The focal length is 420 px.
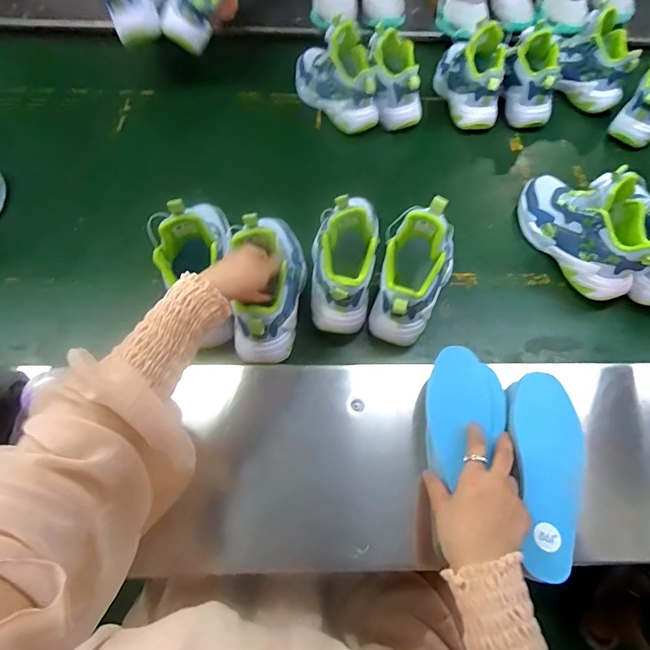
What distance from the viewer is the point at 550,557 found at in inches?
16.18

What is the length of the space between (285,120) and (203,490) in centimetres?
70.6

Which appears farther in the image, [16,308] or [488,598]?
[16,308]

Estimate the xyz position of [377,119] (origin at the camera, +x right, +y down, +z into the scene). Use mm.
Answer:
(103, -400, 827)

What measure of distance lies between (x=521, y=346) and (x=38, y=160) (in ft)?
3.134

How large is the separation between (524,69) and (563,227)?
1.200ft

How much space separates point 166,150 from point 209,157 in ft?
0.261

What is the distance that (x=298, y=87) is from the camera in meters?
0.882

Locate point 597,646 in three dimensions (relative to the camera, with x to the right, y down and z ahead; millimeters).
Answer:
(687, 812, 1033)

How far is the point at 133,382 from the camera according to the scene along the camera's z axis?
355 millimetres

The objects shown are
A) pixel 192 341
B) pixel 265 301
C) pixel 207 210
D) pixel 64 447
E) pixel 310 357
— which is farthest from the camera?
pixel 207 210

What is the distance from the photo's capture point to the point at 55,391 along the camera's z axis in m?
0.357

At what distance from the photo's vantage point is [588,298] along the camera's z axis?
0.644m

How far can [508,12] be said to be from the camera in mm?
983

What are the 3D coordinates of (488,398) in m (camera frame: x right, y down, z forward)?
(0.193, 0.088, 0.493)

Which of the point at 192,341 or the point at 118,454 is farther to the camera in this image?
the point at 192,341

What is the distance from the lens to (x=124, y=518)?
38.6 centimetres

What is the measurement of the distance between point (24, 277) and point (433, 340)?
620mm

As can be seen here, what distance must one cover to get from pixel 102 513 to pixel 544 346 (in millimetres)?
586

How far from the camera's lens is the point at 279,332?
0.552 meters

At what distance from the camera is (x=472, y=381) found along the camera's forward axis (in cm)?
49.6

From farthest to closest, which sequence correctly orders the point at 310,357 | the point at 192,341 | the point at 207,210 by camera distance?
1. the point at 207,210
2. the point at 310,357
3. the point at 192,341

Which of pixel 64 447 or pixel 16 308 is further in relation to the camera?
pixel 16 308
